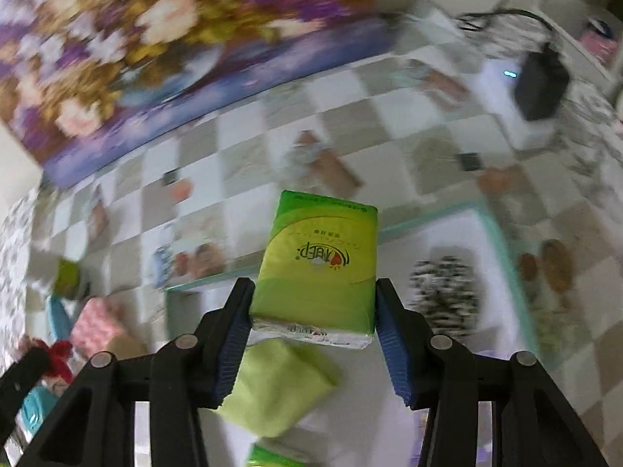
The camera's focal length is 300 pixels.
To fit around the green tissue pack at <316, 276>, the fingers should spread 4.2 cm.
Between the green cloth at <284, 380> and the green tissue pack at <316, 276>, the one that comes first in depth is the green tissue pack.
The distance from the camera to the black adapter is 18.8 cm.
